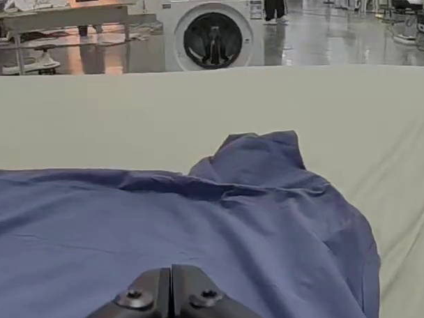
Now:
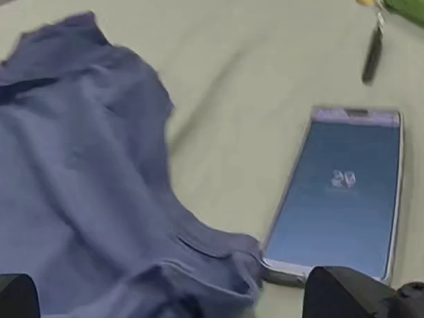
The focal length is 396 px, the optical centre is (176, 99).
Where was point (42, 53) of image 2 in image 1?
[250, 162]
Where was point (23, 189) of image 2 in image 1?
[245, 300]
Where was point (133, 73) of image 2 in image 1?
[340, 212]
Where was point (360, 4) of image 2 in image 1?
out of view
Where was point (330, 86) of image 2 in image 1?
out of view
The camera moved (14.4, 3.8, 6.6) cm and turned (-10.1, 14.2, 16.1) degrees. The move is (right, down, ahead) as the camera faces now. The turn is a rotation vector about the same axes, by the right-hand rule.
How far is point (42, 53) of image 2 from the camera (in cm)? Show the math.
Same point in image 1: (250, 162)
Lens distortion: too large to triangulate
Depth by eye ≈ 48.5 cm
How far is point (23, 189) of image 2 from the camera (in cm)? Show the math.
Same point in image 1: (245, 300)
Lens distortion: too large to triangulate
Depth by eye ≈ 30.7 cm
